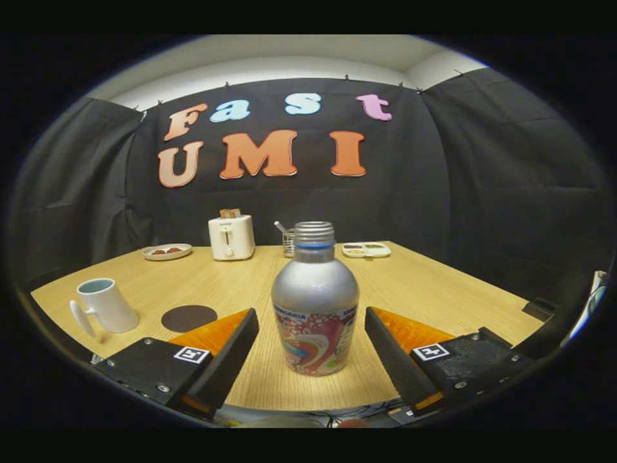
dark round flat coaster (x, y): [189, 317]
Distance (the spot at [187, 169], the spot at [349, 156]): 34.6 inches.
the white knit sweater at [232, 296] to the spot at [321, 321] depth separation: Not in the image.
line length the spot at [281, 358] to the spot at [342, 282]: 6.1 inches.
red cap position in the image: No red cap in this image.
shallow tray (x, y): [366, 249]
